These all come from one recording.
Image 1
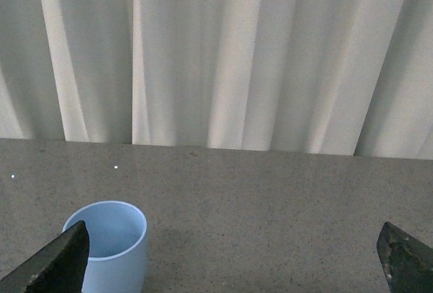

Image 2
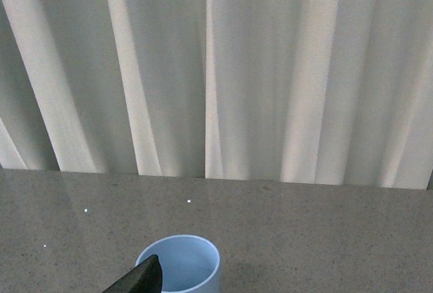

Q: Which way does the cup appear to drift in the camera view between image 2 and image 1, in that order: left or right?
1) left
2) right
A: 1
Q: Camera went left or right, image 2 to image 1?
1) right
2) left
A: 1
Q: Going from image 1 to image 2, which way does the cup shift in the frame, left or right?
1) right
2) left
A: 1
